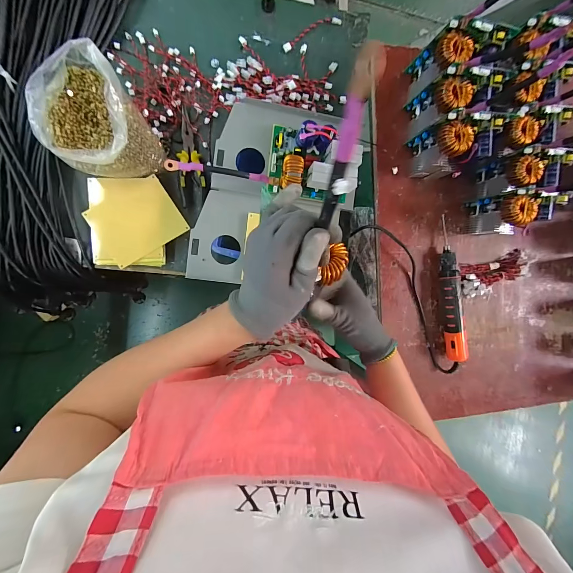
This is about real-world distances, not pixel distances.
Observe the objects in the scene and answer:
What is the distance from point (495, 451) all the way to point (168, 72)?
232.1 centimetres

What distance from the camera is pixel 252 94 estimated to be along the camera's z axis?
0.612m

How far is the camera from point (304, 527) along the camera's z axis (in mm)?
172

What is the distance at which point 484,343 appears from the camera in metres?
0.683

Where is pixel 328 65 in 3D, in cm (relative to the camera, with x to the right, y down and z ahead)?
(9.2, -48.1, 64.5)

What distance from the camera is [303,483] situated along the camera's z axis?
0.195m

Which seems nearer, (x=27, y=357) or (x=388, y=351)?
(x=388, y=351)

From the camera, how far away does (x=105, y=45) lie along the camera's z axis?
566 millimetres

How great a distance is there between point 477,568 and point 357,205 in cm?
101.3

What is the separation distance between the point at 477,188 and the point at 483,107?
22.8 cm

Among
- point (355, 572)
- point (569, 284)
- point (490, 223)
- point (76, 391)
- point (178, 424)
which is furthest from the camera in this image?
point (569, 284)

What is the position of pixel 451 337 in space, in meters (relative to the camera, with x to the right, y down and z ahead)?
(0.348, 0.107, 0.624)

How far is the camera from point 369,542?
0.170 meters

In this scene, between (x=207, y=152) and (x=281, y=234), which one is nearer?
(x=281, y=234)

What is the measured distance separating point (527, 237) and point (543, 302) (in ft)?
0.529

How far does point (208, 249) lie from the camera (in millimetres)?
549

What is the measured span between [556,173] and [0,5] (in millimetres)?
1060

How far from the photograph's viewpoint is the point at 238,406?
0.217 meters

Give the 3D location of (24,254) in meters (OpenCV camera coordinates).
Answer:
(-0.484, -0.060, 0.548)

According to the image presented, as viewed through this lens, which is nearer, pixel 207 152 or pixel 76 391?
pixel 76 391

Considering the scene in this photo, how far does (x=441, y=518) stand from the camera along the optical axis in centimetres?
18.6

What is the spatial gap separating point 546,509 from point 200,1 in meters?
2.687

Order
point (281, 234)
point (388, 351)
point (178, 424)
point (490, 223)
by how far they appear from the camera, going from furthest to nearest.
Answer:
point (490, 223) → point (388, 351) → point (281, 234) → point (178, 424)
